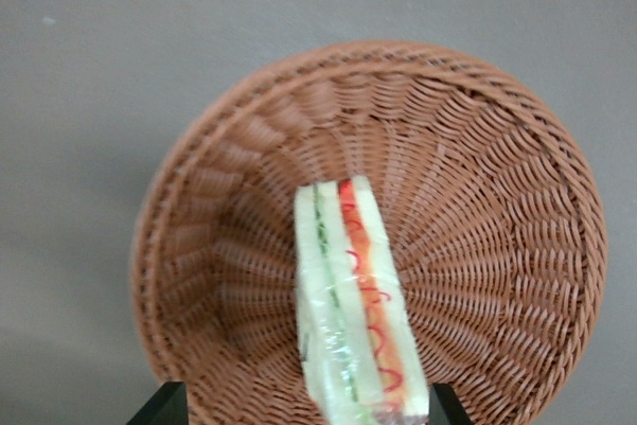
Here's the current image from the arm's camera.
Question: How far laterally do the gripper fingers have to travel to be aligned with the basket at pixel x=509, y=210? No need to be exact. Reply in plain English.
Answer: 131 millimetres to the right, more or less.

Question: How far in front of the tool tip does the sandwich sit along the gripper's axis, ignoring sideways offset? No need to be exact. Reply in plain English.
Answer: 48 millimetres from the fingertips.

Question: I want to point straight at the basket. In my camera view, up or down? Reply in plain English.
Answer: Go up.

